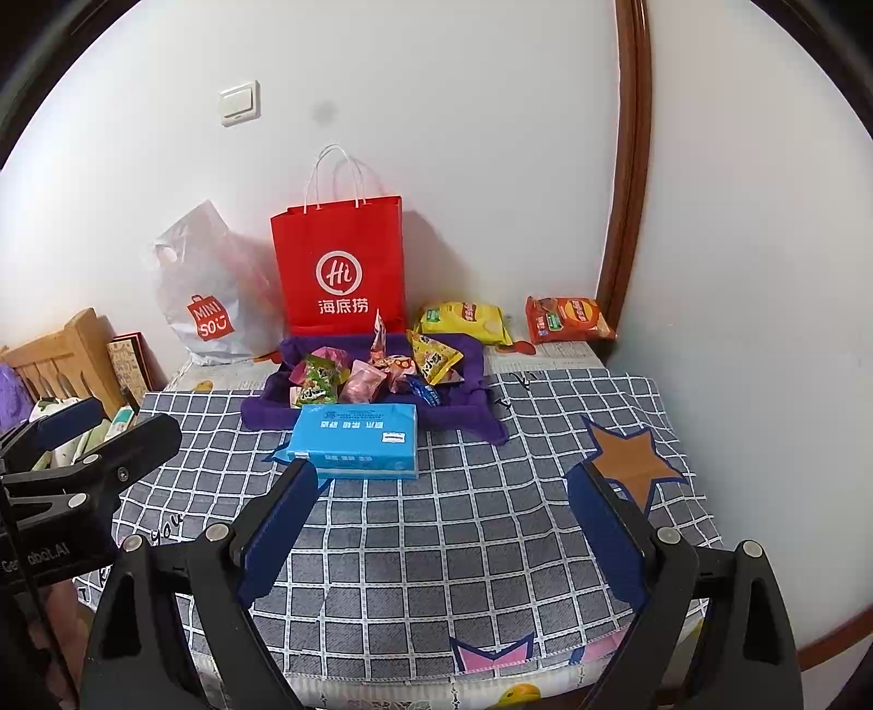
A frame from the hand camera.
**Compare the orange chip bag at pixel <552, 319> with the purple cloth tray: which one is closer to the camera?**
Checking the orange chip bag at pixel <552, 319> against the purple cloth tray, the one with less depth is the purple cloth tray.

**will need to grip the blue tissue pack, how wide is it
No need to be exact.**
The true width of the blue tissue pack is 9 cm.

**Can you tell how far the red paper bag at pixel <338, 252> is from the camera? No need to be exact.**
The red paper bag at pixel <338, 252> has a depth from the camera of 53 cm.

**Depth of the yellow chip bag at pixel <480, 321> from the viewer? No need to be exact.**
Relative to the camera, the yellow chip bag at pixel <480, 321> sits at a depth of 65 cm.

